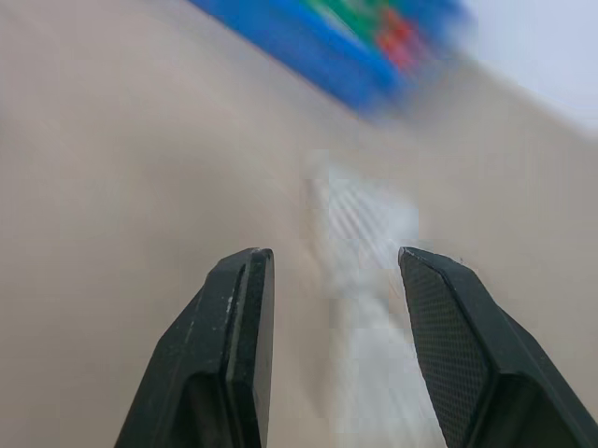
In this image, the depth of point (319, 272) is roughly 23.2 centimetres.
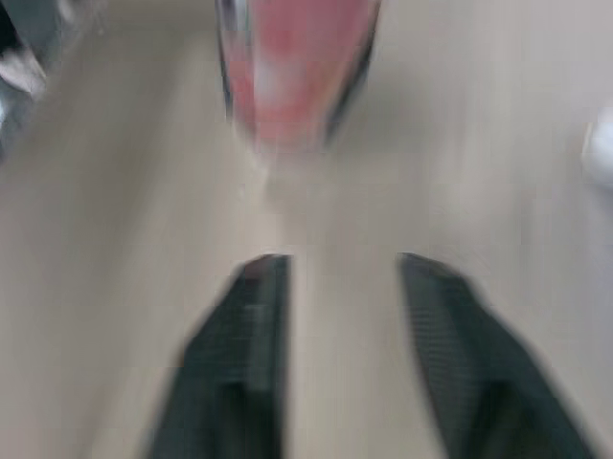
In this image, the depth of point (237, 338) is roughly 6.2 centimetres.
